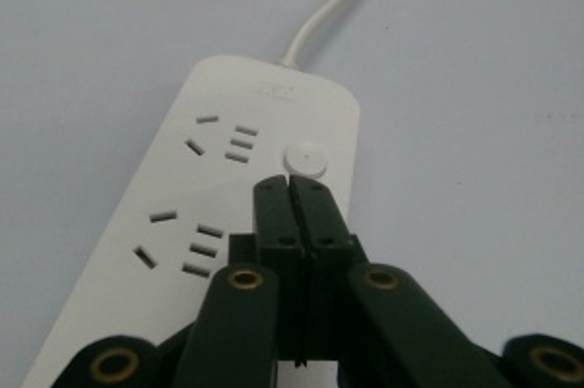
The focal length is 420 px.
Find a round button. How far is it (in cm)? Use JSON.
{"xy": [305, 160], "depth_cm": 14.1}
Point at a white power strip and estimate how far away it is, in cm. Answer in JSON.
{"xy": [262, 119], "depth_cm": 15.2}
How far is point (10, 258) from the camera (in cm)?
14.2
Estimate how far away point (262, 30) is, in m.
0.24
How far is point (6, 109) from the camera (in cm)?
18.1
